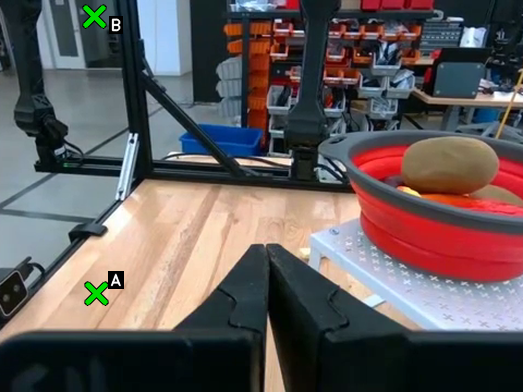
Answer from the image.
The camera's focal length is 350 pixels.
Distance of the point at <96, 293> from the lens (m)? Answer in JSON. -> {"result_m": 0.45}
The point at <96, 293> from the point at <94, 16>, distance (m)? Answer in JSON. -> {"result_m": 6.38}
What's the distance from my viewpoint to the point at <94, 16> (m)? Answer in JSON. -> {"result_m": 5.47}
